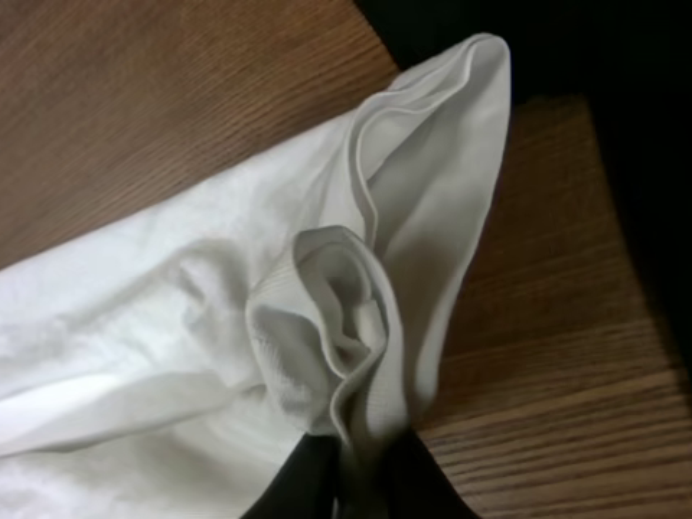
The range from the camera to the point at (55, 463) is 28.8 cm.
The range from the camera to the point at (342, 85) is 18.9 cm.
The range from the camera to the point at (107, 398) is 26.1 cm.
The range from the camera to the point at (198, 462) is 23.8 cm.
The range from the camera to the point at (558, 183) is 16.1 cm.
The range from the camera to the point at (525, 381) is 17.3 cm.
